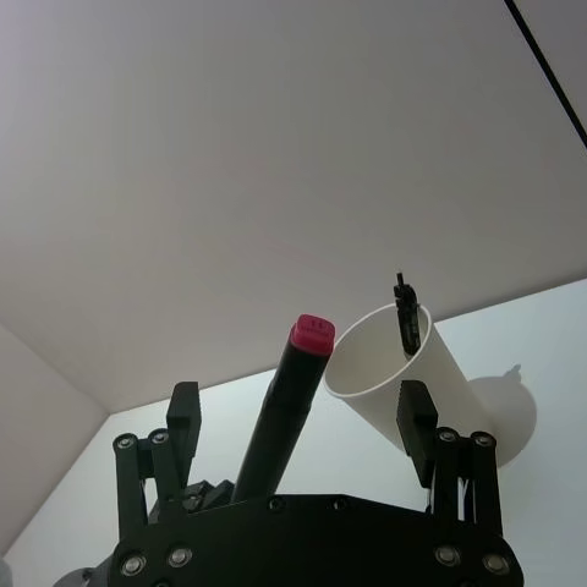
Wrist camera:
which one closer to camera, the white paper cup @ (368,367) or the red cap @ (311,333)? red cap
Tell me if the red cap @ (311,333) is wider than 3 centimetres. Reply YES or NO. NO.
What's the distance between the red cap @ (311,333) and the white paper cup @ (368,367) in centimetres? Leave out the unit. 24.0
